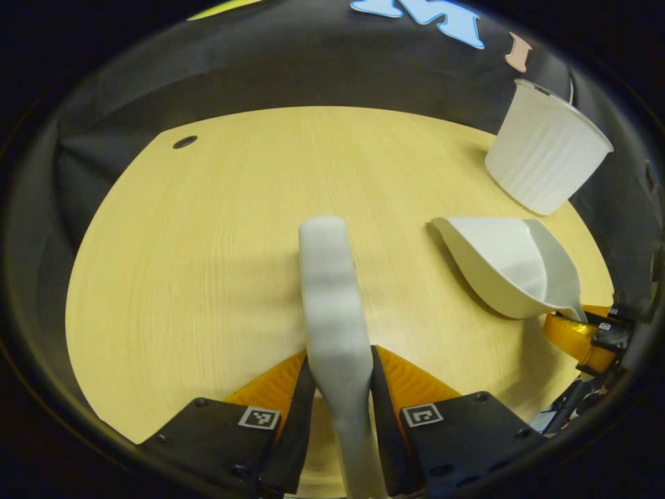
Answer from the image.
<question>Give a pixel on the wooden desktop, and its distance along the optical axis in millimetres.</question>
<answer>(x=208, y=242), 234 mm</answer>
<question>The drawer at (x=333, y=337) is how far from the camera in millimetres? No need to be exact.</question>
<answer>I don't see the drawer anywhere in the frame.</answer>
<question>Quick one: depth of the grey dustpan in millimetres? No need to be exact.</question>
<answer>213 mm</answer>
<question>Please estimate how far the point at (x=160, y=304) lies from the point at (x=443, y=97). I need it in millimetres. No need to be exact.</question>
<answer>791 mm</answer>
<question>Measure the point at (x=284, y=405) to the point at (x=255, y=255), straight line. I need it in millimetres. No need to be exact.</question>
<answer>178 mm</answer>
